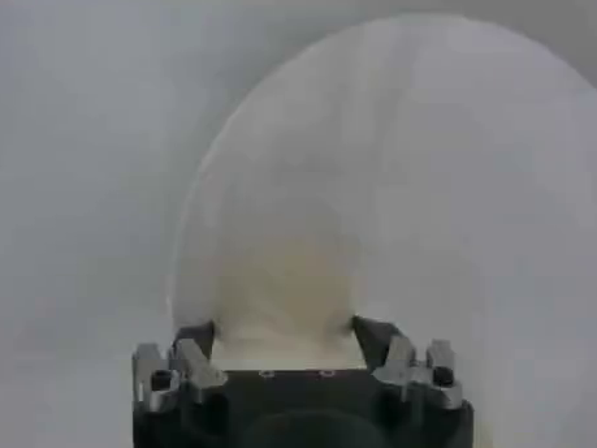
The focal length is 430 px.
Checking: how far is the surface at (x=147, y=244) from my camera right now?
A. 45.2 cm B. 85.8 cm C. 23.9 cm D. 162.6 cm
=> C
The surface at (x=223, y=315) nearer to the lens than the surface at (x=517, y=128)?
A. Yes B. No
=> A
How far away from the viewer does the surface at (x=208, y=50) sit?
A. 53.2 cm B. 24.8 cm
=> B
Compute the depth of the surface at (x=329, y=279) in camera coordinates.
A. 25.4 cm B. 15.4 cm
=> A
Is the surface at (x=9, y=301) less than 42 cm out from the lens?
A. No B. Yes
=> B
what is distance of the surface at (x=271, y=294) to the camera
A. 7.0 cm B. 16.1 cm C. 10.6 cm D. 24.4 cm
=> D
